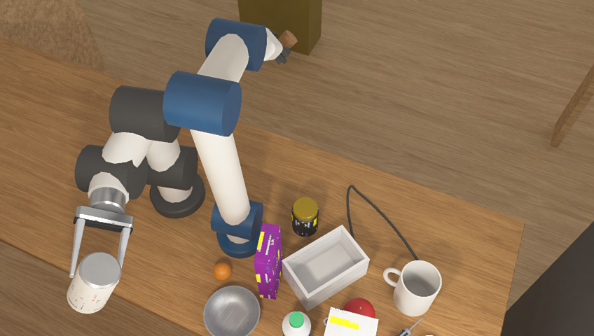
Please estimate how far the jar at column 305, row 216 lies from the can at column 94, row 282. (Unit: metres)

~0.49 meters

Please estimate how far the spot at column 153, row 81 lies from the bin at column 324, row 267. (Unit: metres)

~1.78 meters

Please estimate how far the spot at column 425, row 132 lies from the spot at column 153, row 161. (Unit: metres)

~1.61 meters

Please estimate how far the spot at column 24, row 99 lies from the spot at column 534, row 144. (Unit: metres)

~2.13 meters

